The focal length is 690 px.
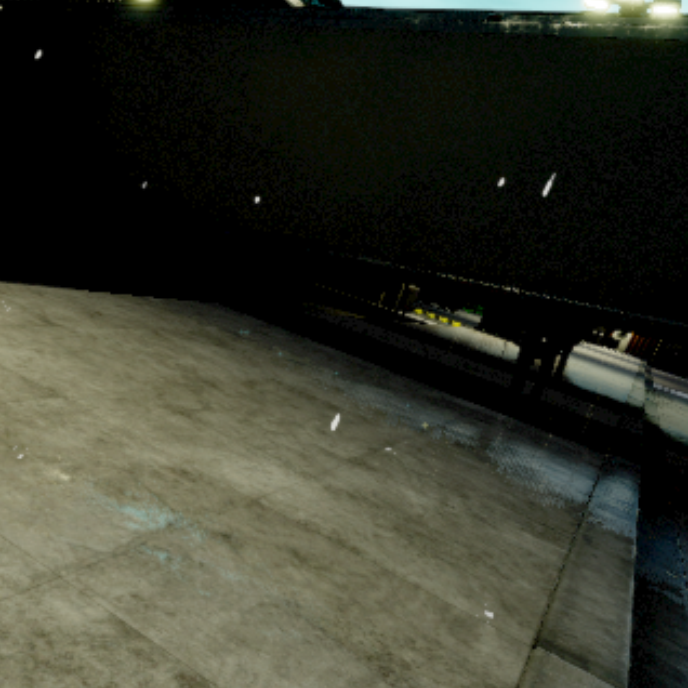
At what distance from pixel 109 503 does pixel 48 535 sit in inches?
15.9

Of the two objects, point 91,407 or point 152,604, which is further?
point 91,407

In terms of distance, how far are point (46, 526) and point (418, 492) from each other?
2.42 m

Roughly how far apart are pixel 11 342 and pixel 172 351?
154cm

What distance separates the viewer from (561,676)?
2.46 m

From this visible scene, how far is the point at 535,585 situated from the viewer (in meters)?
3.30

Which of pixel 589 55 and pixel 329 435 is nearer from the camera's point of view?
pixel 329 435

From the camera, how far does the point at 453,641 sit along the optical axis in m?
2.46

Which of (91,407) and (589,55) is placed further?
(589,55)

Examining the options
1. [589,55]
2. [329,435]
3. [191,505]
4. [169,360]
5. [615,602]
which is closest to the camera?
[191,505]

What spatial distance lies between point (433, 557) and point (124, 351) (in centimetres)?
286

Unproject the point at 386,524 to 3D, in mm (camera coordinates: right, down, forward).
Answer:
(193, 891, 3376)

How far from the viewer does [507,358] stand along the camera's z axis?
54.7 ft

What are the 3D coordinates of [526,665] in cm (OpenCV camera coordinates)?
(63, 114, 248)

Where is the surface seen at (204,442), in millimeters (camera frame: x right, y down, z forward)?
(-751, 534, 3605)

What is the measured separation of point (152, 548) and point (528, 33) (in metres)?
7.46

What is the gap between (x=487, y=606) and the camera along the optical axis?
2866 mm

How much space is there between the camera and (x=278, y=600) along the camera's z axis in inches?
89.3

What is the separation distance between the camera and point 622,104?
7.87m

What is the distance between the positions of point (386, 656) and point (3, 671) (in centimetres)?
122

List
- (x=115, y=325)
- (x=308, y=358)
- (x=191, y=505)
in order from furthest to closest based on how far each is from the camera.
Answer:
(x=308, y=358), (x=115, y=325), (x=191, y=505)

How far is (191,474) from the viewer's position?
10.1ft

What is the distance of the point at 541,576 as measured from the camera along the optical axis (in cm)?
345
